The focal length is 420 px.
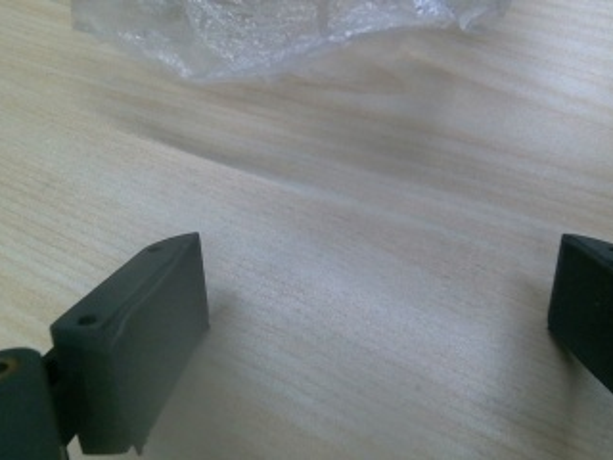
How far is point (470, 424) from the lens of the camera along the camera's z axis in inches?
3.56

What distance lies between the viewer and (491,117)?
129 mm

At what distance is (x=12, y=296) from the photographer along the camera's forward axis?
115mm

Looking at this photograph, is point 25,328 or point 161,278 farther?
point 25,328

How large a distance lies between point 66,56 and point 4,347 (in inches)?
4.10

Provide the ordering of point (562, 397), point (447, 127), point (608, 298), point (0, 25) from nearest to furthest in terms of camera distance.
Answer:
1. point (608, 298)
2. point (562, 397)
3. point (447, 127)
4. point (0, 25)

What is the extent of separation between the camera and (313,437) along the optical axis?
93mm

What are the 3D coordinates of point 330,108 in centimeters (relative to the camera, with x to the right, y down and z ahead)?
(0.8, -4.0, 13.6)

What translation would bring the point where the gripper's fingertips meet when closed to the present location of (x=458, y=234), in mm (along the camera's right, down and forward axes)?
(24, -5, 0)

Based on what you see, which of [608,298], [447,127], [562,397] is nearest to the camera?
[608,298]

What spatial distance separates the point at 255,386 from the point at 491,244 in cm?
7.1

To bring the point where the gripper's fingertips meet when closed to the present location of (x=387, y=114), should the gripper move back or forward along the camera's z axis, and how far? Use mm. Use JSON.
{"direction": "forward", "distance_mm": 22}

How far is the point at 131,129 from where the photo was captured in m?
0.14

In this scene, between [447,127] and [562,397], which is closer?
[562,397]

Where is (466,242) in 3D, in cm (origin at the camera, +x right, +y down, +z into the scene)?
(4.4, 0.3, 11.0)

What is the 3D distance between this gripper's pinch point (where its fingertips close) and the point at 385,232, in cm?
0.7

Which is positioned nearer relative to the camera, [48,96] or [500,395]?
[500,395]

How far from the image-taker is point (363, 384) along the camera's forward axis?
0.10m

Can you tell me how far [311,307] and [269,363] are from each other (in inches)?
0.66

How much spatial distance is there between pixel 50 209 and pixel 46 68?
62 mm

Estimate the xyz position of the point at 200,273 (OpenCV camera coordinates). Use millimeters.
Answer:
(-22, 9, 89)

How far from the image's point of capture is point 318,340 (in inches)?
4.01

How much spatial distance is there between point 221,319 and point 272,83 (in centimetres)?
8.3

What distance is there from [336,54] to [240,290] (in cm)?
9.3

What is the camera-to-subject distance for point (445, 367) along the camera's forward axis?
9.6 cm

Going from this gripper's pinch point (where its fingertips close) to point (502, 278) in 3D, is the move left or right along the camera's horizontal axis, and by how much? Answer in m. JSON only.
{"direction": "right", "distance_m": 0.033}

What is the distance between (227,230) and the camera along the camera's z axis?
0.386 ft
